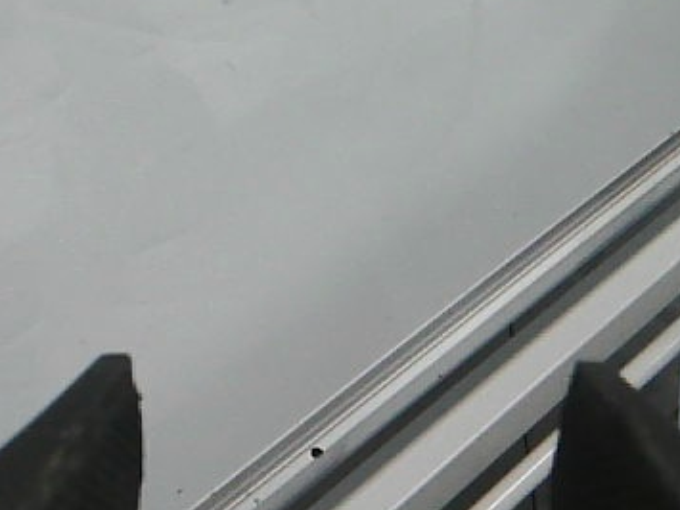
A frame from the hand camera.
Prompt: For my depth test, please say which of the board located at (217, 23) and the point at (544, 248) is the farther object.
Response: The point at (544, 248).

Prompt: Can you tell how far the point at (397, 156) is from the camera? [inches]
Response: Around 8.8 in.

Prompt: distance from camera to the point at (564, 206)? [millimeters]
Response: Around 284 mm.

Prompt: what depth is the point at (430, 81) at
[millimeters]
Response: Around 220 mm.

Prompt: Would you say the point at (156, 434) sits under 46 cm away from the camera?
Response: Yes.

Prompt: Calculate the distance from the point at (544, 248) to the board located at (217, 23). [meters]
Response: Around 0.147 m.

